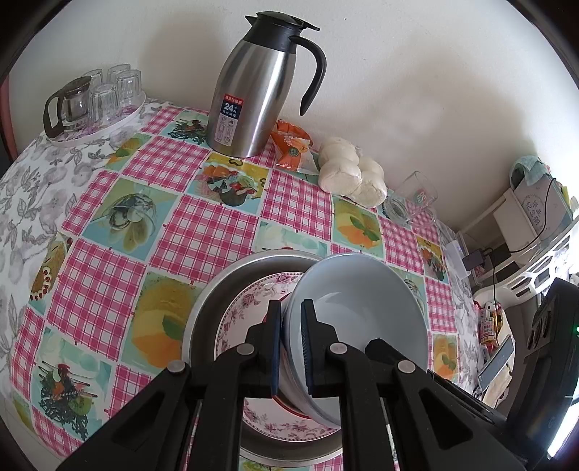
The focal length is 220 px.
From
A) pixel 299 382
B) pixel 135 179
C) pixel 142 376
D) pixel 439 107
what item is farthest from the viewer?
pixel 439 107

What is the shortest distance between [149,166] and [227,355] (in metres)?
0.354

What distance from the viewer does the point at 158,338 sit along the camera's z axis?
0.660 ft

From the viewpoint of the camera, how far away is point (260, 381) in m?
0.068

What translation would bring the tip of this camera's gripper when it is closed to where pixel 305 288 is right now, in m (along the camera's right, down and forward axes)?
(0.011, -0.011, 0.005)

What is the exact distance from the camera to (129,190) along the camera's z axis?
26.8 centimetres

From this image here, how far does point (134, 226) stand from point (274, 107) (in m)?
0.293

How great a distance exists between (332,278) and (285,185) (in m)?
0.277

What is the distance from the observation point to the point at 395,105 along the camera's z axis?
39.9cm

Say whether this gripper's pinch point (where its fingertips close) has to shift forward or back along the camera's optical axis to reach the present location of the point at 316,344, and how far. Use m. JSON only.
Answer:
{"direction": "back", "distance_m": 0.046}

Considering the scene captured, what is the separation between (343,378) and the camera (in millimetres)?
66

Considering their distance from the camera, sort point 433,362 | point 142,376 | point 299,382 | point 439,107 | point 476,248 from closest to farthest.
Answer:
1. point 299,382
2. point 142,376
3. point 433,362
4. point 439,107
5. point 476,248

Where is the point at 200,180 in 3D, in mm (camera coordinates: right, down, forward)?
(-141, -110, 325)

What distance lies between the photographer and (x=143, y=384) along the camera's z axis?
167 millimetres

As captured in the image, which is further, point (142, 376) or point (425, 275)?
point (425, 275)

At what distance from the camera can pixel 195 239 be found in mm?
278

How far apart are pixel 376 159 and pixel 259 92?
0.378m

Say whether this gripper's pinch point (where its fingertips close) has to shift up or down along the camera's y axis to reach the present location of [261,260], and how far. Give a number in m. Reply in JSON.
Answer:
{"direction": "up", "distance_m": 0.023}

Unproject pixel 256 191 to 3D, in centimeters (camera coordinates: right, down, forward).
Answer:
(-5.3, -9.7, 36.1)

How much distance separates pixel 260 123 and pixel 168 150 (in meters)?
0.172

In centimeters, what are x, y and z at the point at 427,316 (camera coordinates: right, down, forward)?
(28.3, 13.6, 37.5)

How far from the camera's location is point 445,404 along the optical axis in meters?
0.044

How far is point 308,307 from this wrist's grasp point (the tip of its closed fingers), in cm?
2.3

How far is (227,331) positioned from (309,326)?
12.4 cm

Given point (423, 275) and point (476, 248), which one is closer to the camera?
point (423, 275)

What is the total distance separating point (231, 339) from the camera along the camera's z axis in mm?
194

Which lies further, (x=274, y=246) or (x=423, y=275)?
(x=423, y=275)
